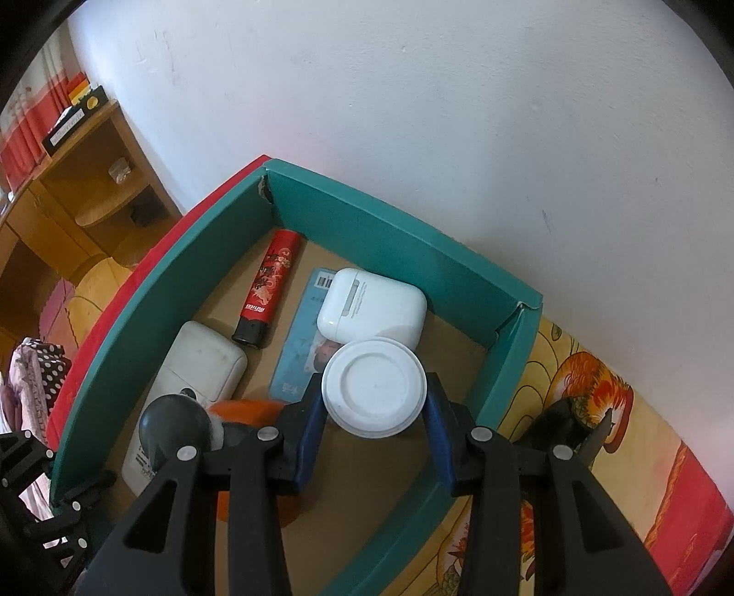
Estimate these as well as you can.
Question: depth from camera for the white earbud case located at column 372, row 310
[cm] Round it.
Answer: 14

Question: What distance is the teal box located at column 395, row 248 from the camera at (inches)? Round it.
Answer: 5

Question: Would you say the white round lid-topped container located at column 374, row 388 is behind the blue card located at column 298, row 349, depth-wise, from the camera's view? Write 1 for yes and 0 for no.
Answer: 0

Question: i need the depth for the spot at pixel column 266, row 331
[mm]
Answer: 153

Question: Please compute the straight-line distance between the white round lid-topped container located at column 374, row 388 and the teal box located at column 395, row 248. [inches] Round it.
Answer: 3

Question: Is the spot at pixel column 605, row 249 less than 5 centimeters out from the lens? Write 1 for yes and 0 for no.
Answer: 0

